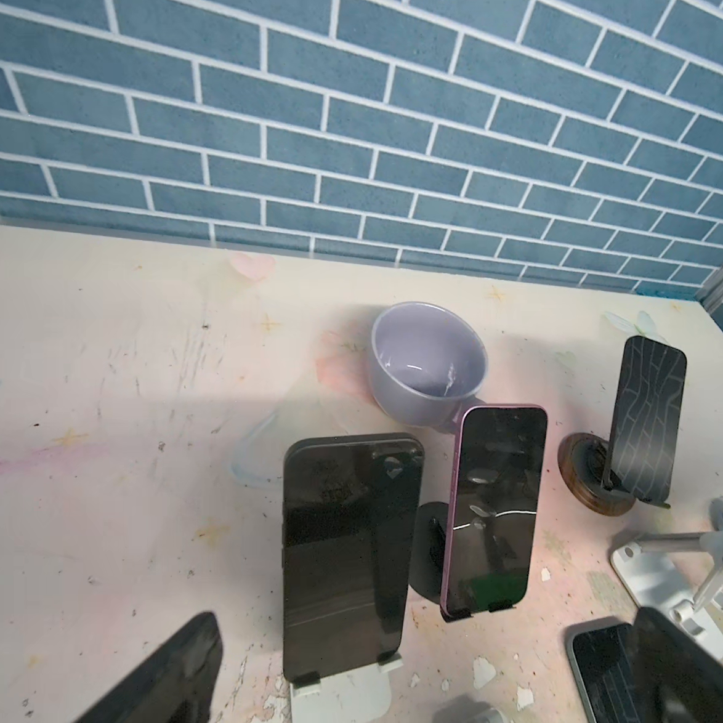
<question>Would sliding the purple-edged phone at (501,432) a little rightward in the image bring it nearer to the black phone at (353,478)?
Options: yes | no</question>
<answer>no</answer>
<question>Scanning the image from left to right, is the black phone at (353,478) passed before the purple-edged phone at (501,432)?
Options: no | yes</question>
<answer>yes</answer>
